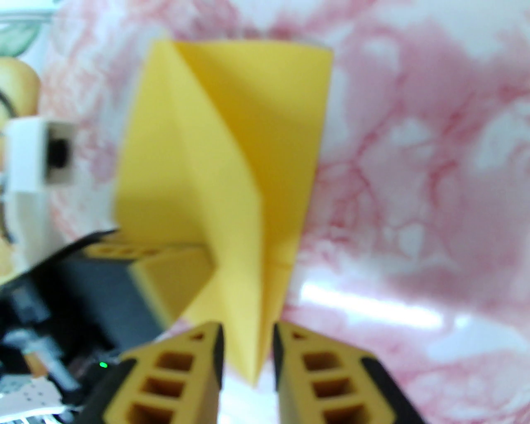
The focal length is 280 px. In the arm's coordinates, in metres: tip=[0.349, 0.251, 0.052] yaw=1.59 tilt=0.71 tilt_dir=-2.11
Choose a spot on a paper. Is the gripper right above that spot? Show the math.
Paper: at (232, 165)
Where the gripper would land: (312, 291)
Error right in the image ≈ -0.030 m
Error up in the image ≈ 0.060 m
Image right, in the arm's axes = (cos(yaw), sin(yaw)) = (cos(1.59), sin(1.59)) = (-0.019, 1.000)
Image up, in the arm's axes = (-sin(yaw), cos(yaw)) = (-1.000, -0.019)
Move = error right · image right + error up · image up = -0.030 · (-0.019, 1.000) + 0.060 · (-1.000, -0.019) = (-0.059, -0.031) m
Target = tip + move = (0.349, 0.251) + (-0.059, -0.031) = (0.290, 0.220) m
Length of the move = √((-0.059)² + (-0.031)²) = 0.067 m
Lined up (within 0.02 m)? 0.067 ≥ 0.02, so no
